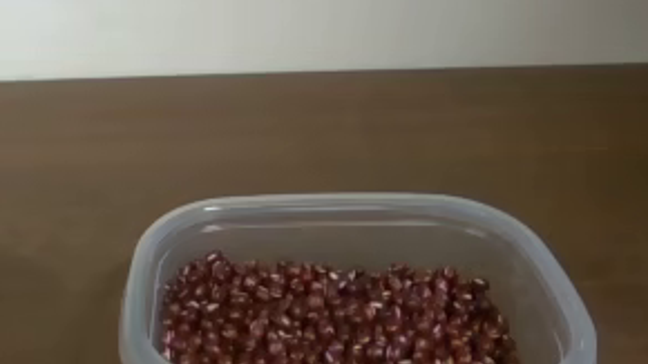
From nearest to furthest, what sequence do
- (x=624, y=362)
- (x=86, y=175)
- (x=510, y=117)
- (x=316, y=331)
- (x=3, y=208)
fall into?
(x=316, y=331)
(x=624, y=362)
(x=3, y=208)
(x=86, y=175)
(x=510, y=117)

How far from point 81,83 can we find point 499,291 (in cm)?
41.4

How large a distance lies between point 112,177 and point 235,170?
8.2cm

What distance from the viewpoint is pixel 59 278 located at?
1.237ft

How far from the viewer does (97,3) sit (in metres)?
0.570

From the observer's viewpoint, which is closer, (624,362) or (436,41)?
(624,362)

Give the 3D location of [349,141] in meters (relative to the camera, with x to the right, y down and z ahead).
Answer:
(0.016, -0.029, 0.524)

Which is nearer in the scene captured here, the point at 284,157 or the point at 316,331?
the point at 316,331

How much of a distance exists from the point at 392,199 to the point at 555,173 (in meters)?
0.214

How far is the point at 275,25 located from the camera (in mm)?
604

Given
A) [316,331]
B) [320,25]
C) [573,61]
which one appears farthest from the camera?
[573,61]

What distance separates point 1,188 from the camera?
0.447m

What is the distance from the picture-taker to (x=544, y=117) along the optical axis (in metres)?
0.572

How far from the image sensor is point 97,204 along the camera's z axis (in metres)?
0.439

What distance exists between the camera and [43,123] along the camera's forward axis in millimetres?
527

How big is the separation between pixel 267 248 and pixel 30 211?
19.3 cm

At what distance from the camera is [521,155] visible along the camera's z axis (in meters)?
0.520

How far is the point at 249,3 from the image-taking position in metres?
0.590

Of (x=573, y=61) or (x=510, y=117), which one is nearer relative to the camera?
(x=510, y=117)

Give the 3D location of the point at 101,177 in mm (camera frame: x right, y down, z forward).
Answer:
(-149, -3, 468)

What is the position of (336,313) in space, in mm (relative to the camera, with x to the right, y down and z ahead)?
(3, 52, 295)

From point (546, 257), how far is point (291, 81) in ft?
1.168
